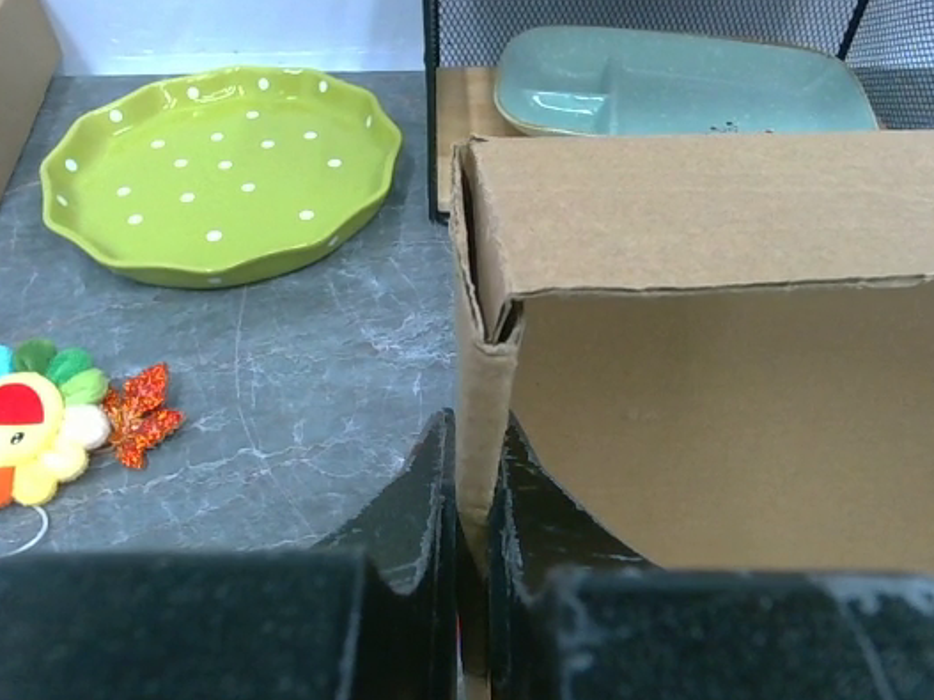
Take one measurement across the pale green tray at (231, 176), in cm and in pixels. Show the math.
True span: about 18.6 cm
Edge pixels: (42, 211), (400, 146)
Span in pixels = sqrt((400 - 42)^2 + (211 - 146)^2) = 364 px
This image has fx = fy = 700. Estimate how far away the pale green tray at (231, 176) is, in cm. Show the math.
Distance from the camera = focal length * true span / span in pixels = 700 * 18.6 / 364 = 35.8 cm
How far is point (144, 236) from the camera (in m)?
0.359
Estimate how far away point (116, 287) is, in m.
0.347
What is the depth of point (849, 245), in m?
0.095
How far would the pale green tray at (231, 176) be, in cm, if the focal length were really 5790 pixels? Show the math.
Distance from the camera = focal length * true span / span in pixels = 5790 * 18.6 / 364 = 295.9 cm
